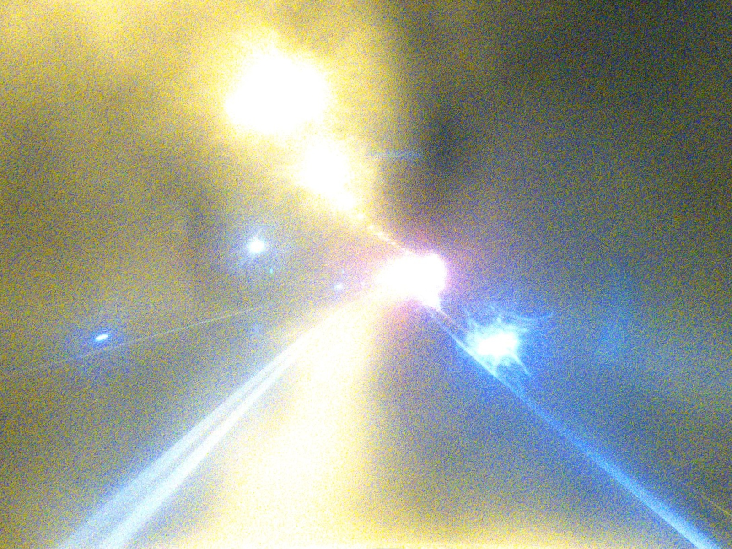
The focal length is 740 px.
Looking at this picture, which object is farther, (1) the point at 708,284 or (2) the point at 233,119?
(2) the point at 233,119

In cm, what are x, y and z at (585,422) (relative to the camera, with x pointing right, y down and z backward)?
(209, 134, -699)

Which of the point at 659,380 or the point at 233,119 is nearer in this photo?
the point at 659,380

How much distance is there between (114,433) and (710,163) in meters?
6.81

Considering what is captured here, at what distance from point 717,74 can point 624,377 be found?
3897 mm

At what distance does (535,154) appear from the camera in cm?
1582

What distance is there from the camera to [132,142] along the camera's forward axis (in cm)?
1861

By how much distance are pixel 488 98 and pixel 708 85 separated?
792 centimetres

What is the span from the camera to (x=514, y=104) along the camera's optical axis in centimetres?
1559

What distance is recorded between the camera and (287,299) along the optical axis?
127 feet

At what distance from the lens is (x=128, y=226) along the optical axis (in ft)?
65.5

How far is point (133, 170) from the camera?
19.6 metres

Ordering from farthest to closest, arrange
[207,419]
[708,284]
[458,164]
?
[458,164] > [708,284] > [207,419]

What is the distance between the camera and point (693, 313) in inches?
335

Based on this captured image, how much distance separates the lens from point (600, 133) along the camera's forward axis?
11.5 metres

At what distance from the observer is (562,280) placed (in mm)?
14772

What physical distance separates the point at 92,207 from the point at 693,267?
13.8 meters

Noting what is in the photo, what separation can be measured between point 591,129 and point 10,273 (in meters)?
10.6

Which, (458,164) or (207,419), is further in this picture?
(458,164)

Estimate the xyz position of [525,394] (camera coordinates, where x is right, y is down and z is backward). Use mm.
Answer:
(2031, 1448, -9345)

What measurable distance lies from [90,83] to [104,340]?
470 cm

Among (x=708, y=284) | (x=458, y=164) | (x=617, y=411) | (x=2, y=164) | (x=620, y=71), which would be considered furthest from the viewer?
(x=458, y=164)

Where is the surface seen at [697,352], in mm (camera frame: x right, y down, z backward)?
(3742, 836, -8247)
